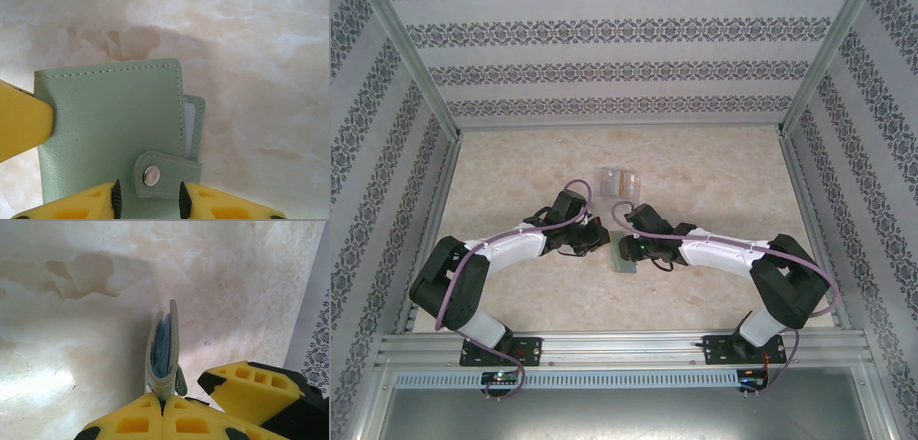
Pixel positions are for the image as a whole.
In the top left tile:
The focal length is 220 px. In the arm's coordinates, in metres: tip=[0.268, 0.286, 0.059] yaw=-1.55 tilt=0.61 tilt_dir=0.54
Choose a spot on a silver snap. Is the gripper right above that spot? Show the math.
Silver snap: at (151, 175)
Spot straight below the gripper: (157, 187)
Offset right in the picture ~ -0.002 m
Offset up in the picture ~ 0.005 m
Picture right, in the arm's axes = (cos(yaw), sin(yaw)) = (cos(-1.55), sin(-1.55)) = (0.021, -1.000)
Picture up, in the arm's axes = (-sin(yaw), cos(yaw)) = (1.000, 0.021)
Move = offset right * picture right + offset up * picture up = -0.002 * (0.021, -1.000) + 0.005 * (1.000, 0.021) = (0.005, 0.002) m
New position = tip + move = (0.268, 0.286) + (0.005, 0.002) = (0.273, 0.288) m
Distance to move = sqrt(0.005**2 + 0.002**2) = 0.005 m
Lined up (within 0.02 m)? 0.005 < 0.02, so yes
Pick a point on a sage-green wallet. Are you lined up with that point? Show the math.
Sage-green wallet: at (109, 119)
Spot straight below the gripper: (157, 187)
Offset right in the picture ~ -0.017 m
Offset up in the picture ~ 0.031 m
Picture right, in the arm's axes = (cos(yaw), sin(yaw)) = (cos(-1.55), sin(-1.55)) = (0.021, -1.000)
Picture up, in the arm's axes = (-sin(yaw), cos(yaw)) = (1.000, 0.021)
Move = offset right * picture right + offset up * picture up = -0.017 * (0.021, -1.000) + 0.031 * (1.000, 0.021) = (0.031, 0.018) m
New position = tip + move = (0.268, 0.286) + (0.031, 0.018) = (0.299, 0.304) m
Distance to move = sqrt(0.031**2 + 0.018**2) = 0.036 m
Lined up (within 0.02 m)? 0.036 >= 0.02, so no
